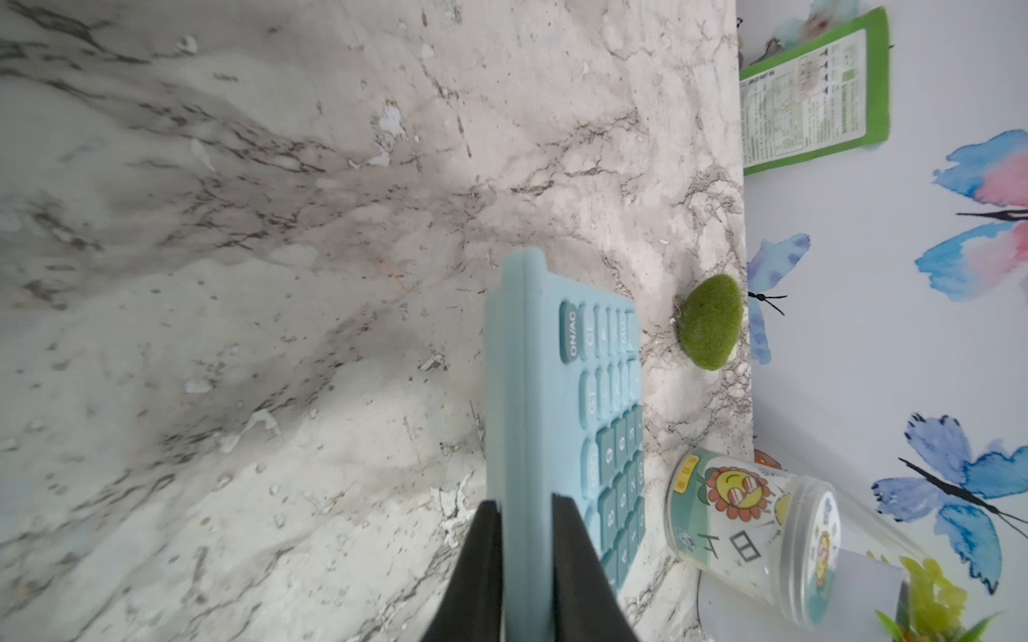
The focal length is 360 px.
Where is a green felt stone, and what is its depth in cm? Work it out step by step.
Pixel: (710, 321)
Edges: (683, 301), (741, 338)
Span in the image = √((741 - 683)² + (338 - 301)²) = 69 px
Physical span ≈ 5.1 cm
Distance from the camera = focal length × physical span / span in the image = 360 × 5.1 / 69 = 26.6 cm
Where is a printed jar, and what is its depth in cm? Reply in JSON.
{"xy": [746, 517], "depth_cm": 24.0}
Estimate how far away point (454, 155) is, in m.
0.16
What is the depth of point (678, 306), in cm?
27.8
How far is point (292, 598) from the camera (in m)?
0.12
